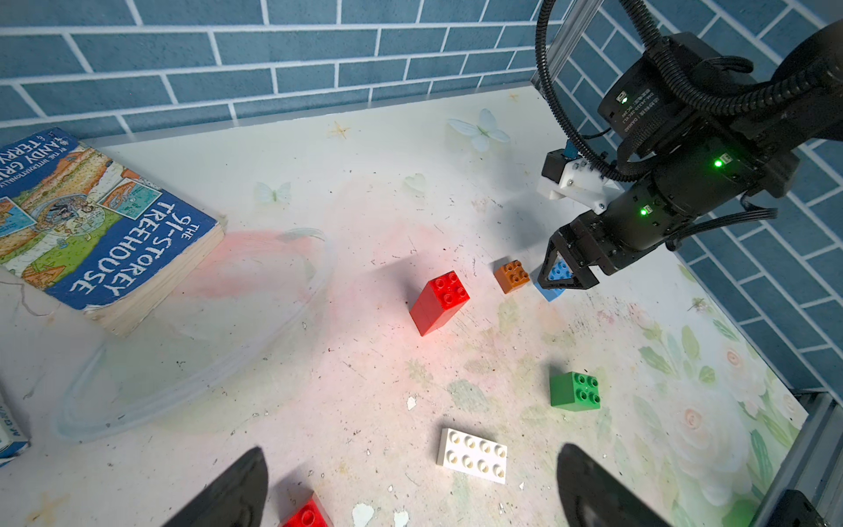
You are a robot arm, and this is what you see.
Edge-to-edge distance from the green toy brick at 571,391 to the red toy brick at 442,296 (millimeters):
145
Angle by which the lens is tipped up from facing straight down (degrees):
33
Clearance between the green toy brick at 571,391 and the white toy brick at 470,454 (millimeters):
85
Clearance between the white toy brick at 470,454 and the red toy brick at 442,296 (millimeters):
89
